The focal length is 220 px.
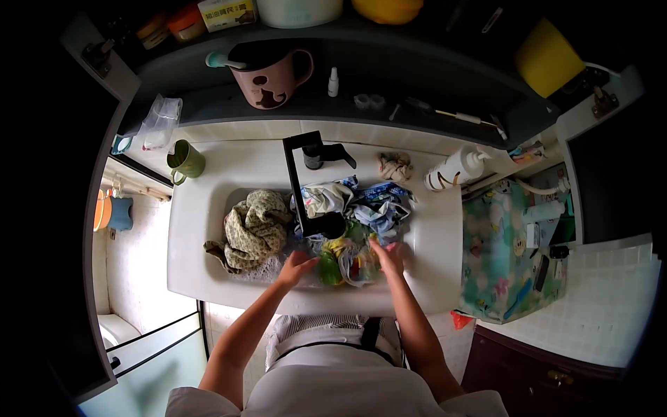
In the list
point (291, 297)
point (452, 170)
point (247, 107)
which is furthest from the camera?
point (291, 297)

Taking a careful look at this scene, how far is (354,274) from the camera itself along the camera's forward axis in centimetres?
57.1

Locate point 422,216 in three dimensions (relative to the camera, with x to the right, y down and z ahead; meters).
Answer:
(0.250, 0.024, 0.570)

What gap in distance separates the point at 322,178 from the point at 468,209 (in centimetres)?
72.0

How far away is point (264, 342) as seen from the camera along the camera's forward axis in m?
0.459

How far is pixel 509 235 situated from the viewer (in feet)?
1.936

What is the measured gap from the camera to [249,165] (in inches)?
21.84

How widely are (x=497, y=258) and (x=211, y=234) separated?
983 mm

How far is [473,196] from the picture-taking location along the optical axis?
2.646 feet

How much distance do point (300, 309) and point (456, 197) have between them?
0.541m

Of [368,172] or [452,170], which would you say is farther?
[368,172]

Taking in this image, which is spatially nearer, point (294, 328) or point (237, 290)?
point (294, 328)

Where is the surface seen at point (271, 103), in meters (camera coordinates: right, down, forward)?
(-0.095, -0.158, 0.289)

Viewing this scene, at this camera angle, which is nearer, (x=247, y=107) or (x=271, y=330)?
(x=247, y=107)

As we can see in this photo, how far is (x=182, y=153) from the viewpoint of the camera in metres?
0.496

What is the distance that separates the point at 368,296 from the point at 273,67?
552 millimetres

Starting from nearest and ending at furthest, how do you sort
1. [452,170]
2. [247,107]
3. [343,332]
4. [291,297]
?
[247,107]
[343,332]
[452,170]
[291,297]

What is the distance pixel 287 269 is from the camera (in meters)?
0.501

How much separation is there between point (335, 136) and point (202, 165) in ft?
1.316

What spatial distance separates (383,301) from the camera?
20.94 inches

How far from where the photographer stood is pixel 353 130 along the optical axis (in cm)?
51.0

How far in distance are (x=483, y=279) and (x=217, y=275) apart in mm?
962

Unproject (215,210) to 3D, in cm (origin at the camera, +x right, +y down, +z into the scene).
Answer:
(-33.7, 0.5, 54.5)
